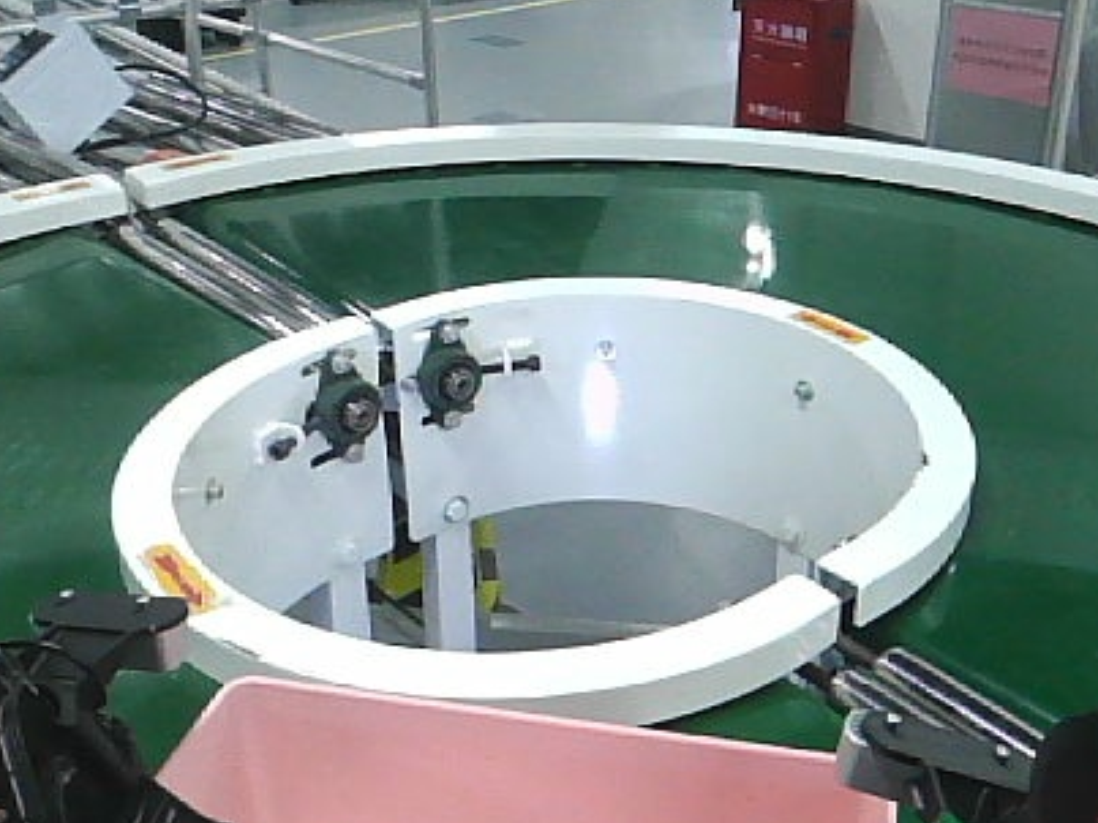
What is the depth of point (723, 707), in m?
0.783
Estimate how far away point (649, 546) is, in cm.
234.6
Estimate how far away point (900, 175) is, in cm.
165.4
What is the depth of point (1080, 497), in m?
1.017
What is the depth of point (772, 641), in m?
0.792
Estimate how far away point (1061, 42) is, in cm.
320.3
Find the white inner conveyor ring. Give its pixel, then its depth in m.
(538, 497), 1.350 m
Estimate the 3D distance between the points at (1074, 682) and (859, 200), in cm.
94.5
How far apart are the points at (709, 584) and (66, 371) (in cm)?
128.3
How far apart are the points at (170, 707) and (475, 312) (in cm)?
54.8
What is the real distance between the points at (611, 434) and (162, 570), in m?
0.556
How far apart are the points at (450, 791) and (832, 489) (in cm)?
62.9
